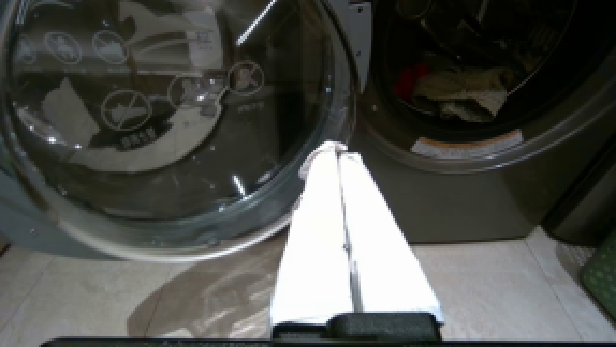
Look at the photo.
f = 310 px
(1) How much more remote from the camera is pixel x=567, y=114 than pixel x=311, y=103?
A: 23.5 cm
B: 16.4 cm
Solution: B
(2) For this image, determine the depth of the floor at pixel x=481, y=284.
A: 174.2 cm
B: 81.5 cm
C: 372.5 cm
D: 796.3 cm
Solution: B
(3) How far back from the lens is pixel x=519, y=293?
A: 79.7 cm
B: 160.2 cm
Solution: A
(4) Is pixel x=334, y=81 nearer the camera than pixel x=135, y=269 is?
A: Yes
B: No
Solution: A
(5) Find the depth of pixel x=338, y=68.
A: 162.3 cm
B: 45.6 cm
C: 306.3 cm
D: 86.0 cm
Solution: B
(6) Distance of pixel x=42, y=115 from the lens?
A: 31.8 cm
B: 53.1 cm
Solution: A
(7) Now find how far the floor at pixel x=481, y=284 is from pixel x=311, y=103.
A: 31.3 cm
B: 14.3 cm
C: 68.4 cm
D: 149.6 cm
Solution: C
